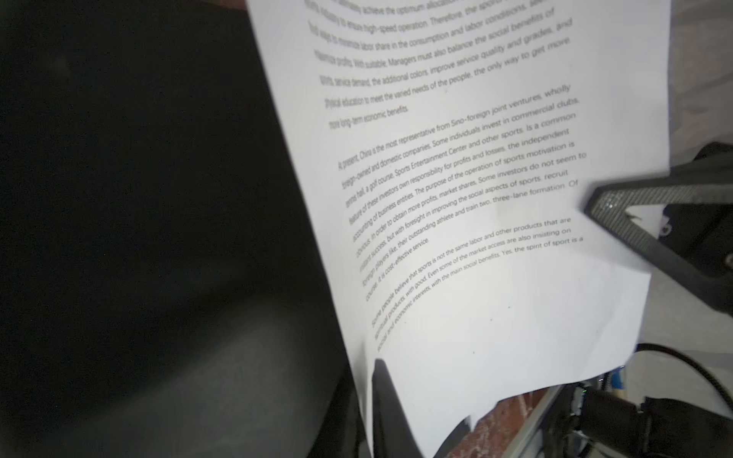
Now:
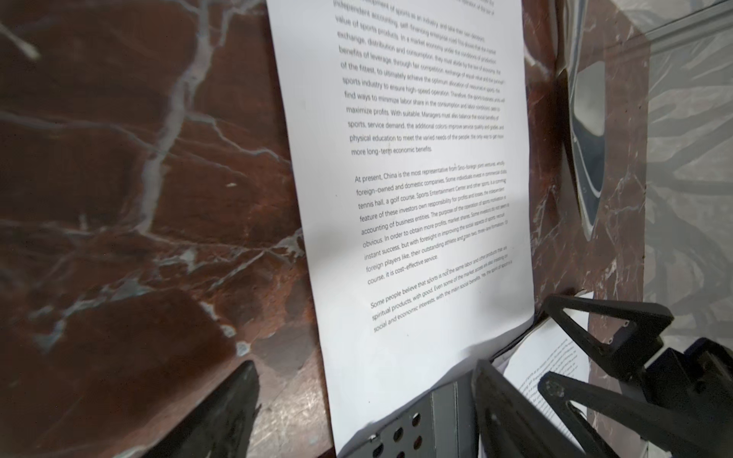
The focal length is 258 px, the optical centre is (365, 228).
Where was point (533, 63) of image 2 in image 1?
out of view
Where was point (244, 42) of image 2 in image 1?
out of view
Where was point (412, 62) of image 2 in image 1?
out of view
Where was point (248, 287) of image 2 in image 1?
moved
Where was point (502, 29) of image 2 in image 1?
out of view
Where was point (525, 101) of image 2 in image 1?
out of view
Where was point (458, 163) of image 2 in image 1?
out of view
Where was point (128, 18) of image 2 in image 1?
out of view
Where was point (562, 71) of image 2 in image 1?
out of view
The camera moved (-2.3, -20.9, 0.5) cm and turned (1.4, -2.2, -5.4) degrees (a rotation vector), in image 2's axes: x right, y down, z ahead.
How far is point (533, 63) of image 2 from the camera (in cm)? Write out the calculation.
Match in image 1: out of view, so can't triangulate
Estimated depth ~ 22.2 cm
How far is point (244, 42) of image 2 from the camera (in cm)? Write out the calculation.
Match in image 1: out of view, so can't triangulate
Estimated depth ~ 10.3 cm
